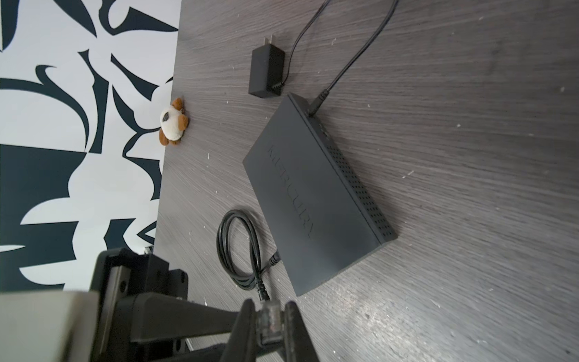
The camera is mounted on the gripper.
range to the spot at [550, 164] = 130 mm
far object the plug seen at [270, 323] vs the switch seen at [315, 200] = the switch
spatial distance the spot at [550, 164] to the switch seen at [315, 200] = 143 mm
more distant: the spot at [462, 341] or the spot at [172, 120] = the spot at [172, 120]
